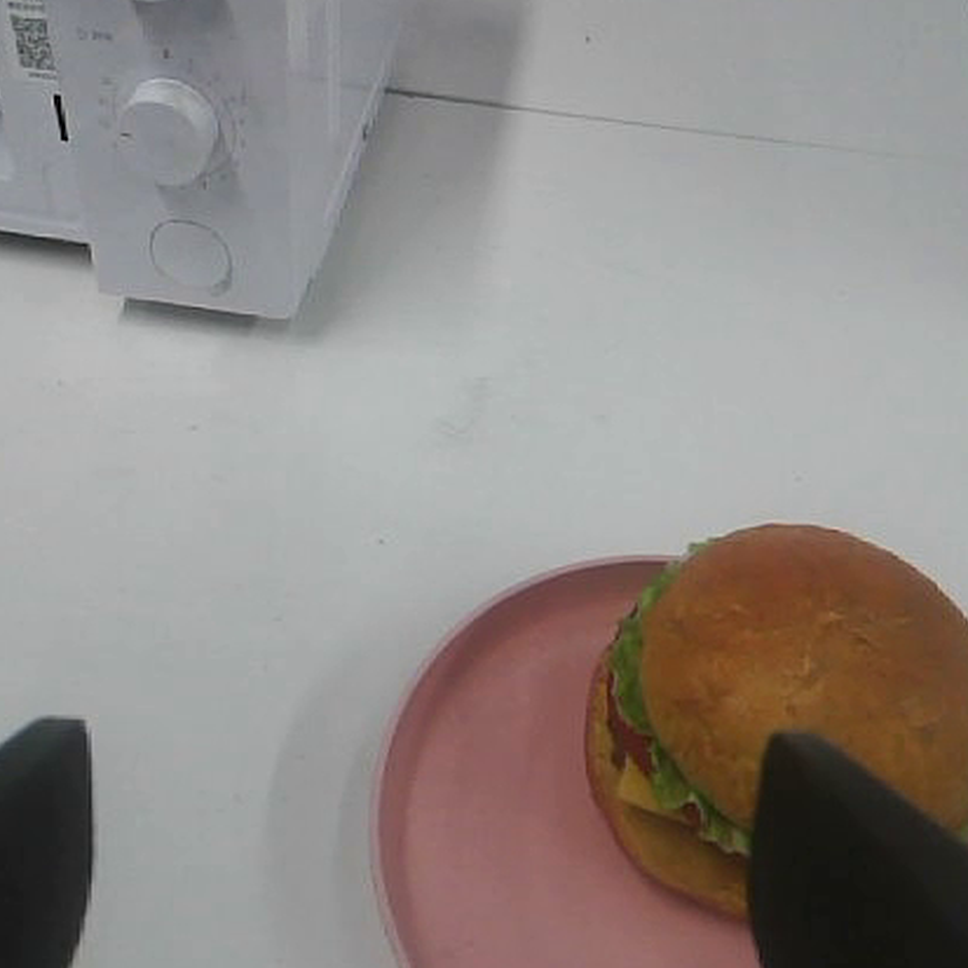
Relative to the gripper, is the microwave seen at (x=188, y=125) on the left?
Yep.

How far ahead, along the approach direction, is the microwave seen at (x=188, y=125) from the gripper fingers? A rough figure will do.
15 in.

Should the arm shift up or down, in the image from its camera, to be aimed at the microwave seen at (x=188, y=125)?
Up.

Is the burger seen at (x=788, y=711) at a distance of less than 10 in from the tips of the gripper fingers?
Yep.

